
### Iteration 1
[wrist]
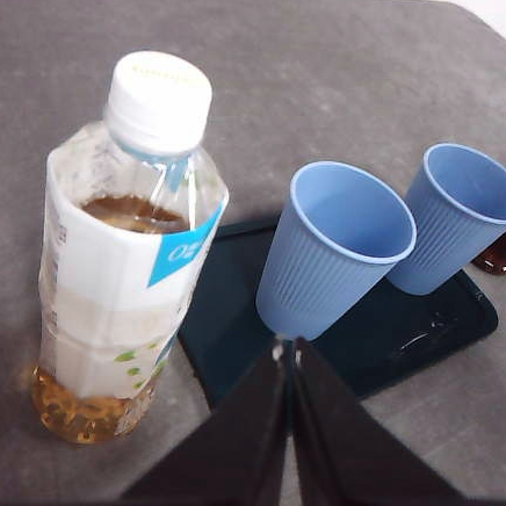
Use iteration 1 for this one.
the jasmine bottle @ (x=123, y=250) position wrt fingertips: left 0.06 metres / up 0.00 metres / forward 0.06 metres

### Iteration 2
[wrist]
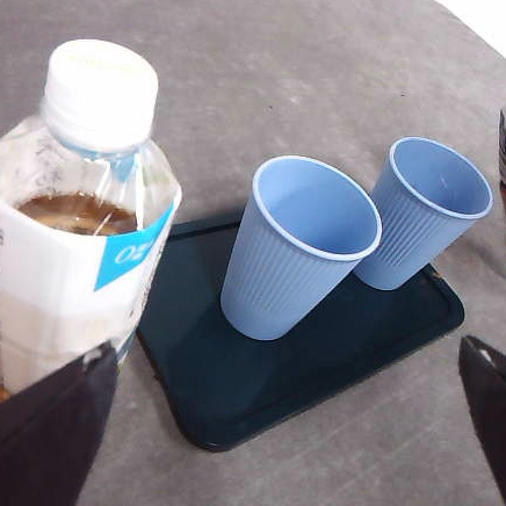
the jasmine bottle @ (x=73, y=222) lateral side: left

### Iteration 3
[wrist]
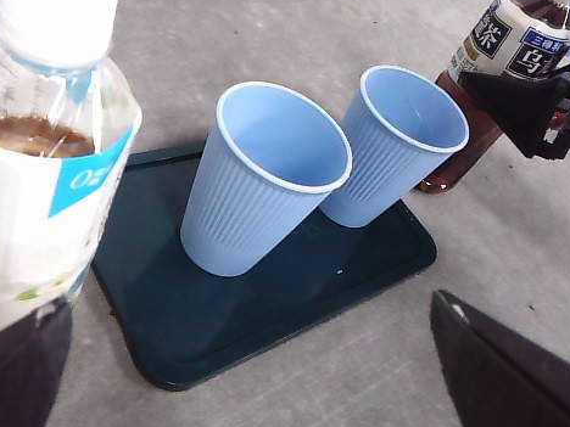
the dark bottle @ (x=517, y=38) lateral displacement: right 0.18 metres
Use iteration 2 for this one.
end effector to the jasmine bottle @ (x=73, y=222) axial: 0.05 metres
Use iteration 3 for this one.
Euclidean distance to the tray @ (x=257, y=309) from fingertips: 0.24 metres
